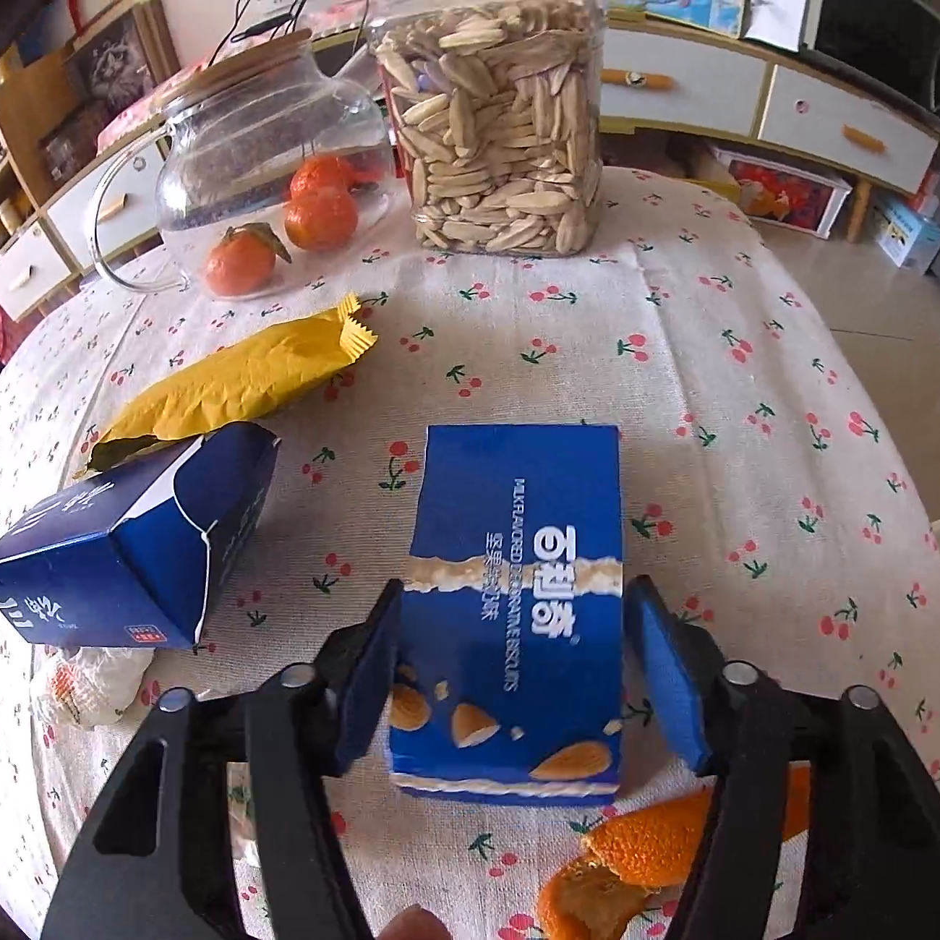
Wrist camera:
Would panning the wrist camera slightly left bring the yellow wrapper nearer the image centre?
yes
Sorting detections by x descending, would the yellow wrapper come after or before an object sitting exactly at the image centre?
after
